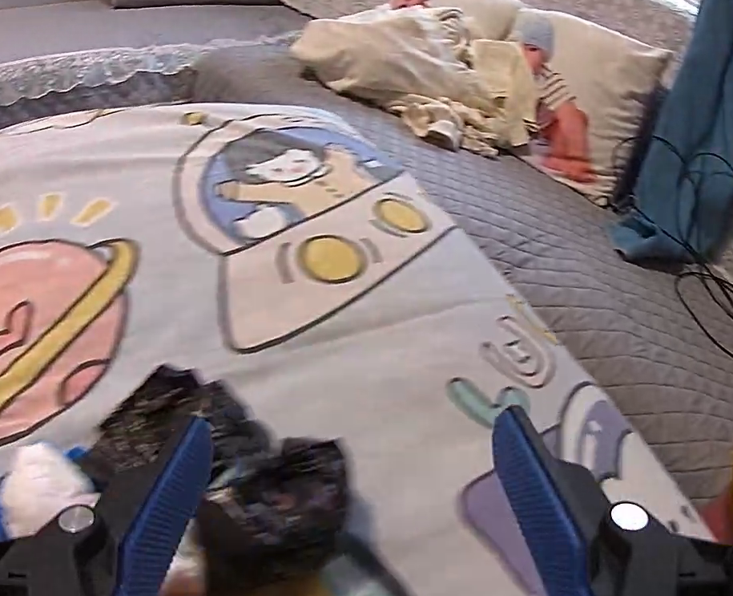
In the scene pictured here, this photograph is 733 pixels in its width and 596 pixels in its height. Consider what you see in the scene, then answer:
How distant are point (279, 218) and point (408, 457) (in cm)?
20.2

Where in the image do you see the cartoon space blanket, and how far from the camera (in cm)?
(31, 247), 27.9 cm

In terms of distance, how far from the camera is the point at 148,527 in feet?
0.242

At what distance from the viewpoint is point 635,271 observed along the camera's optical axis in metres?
0.722

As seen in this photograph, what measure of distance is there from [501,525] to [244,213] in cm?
27.0

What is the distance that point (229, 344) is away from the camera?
26.4 centimetres

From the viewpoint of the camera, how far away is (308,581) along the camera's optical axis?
179 millimetres

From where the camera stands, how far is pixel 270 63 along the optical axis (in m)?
1.067

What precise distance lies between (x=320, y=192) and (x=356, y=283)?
112 millimetres

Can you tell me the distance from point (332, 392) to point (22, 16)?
1898 mm

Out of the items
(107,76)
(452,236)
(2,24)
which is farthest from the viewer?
(2,24)

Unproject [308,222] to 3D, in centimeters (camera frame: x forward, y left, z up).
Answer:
(36.0, 4.3, 5.6)

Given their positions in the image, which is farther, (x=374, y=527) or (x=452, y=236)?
(x=452, y=236)

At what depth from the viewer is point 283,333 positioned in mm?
278

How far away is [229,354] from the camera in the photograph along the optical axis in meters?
0.259

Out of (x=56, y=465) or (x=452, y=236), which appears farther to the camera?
(x=452, y=236)

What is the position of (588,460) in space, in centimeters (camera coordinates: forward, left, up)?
(24.9, -12.6, -9.2)

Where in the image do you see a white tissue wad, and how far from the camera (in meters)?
(39, 484), 0.135 meters

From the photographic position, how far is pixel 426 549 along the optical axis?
0.198 meters
